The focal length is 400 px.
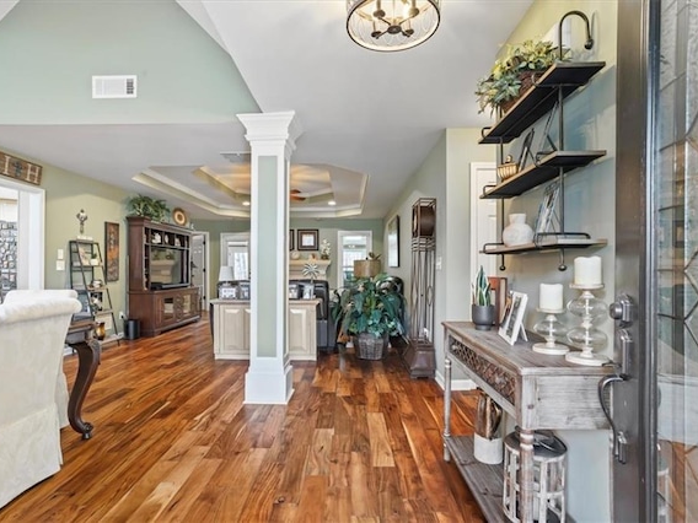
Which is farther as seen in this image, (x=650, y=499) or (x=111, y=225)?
(x=111, y=225)

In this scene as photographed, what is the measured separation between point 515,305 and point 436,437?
4.33 ft

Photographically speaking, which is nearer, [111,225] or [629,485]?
[629,485]

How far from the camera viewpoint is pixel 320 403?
3262mm

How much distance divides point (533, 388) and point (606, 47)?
1204 mm

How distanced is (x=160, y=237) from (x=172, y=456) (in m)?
5.52

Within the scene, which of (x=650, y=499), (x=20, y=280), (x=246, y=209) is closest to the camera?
(x=650, y=499)

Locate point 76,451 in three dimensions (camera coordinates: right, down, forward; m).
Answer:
(-1.65, 1.15, 2.37)

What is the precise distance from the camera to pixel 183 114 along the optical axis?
3506mm

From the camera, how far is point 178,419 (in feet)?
9.50

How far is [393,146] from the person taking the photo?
163 inches

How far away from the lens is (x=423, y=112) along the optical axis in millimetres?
3223

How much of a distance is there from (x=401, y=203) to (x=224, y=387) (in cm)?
426

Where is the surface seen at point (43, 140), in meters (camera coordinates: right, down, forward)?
(-3.12, -1.24, 3.98)

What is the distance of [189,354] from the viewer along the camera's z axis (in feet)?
16.6

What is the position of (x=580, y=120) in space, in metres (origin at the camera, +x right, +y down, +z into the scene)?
(0.90, -0.55, 1.57)

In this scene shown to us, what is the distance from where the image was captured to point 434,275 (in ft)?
13.4

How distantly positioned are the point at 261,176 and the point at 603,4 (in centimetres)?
252

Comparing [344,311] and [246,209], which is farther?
[246,209]

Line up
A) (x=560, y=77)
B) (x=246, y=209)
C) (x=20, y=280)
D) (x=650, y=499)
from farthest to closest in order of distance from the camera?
(x=246, y=209) > (x=20, y=280) > (x=560, y=77) > (x=650, y=499)

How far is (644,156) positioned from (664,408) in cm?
66

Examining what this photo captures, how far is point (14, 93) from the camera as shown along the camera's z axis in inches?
139

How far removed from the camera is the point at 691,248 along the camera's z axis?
1.02 metres
